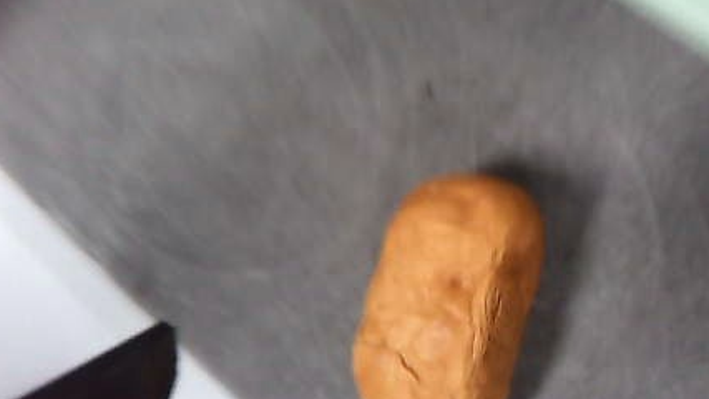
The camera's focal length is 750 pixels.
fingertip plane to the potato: 9.4 cm
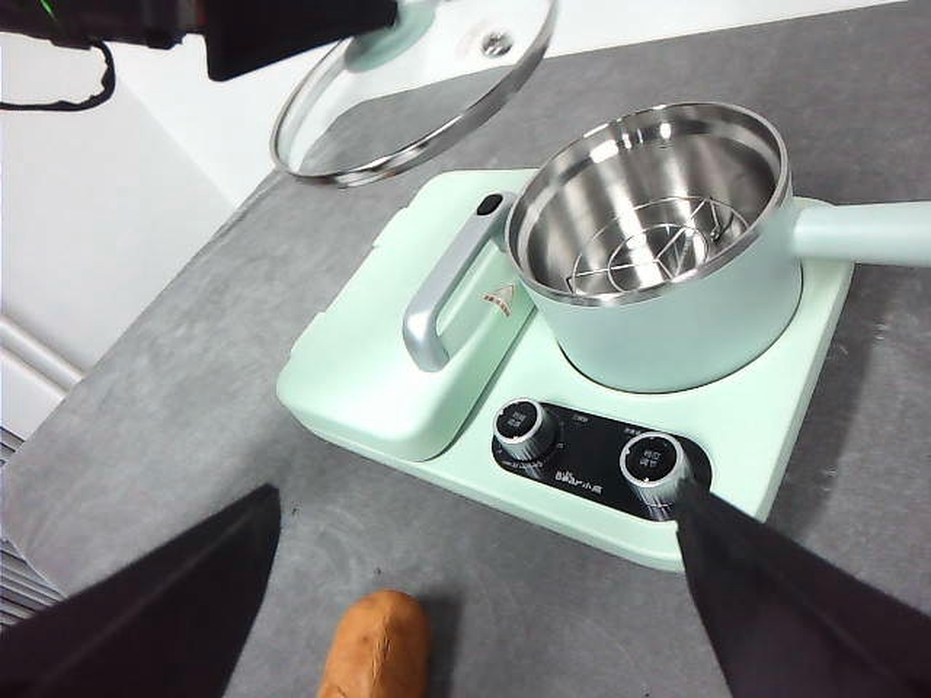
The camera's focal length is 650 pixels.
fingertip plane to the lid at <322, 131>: 31.2 cm
